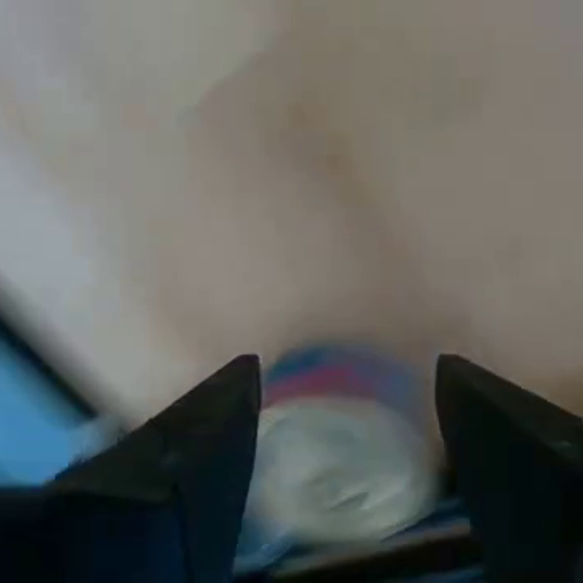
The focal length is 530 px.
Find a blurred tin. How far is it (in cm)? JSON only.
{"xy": [334, 446], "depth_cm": 21.3}
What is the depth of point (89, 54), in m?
0.186
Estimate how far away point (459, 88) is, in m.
0.172
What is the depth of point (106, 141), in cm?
20.2
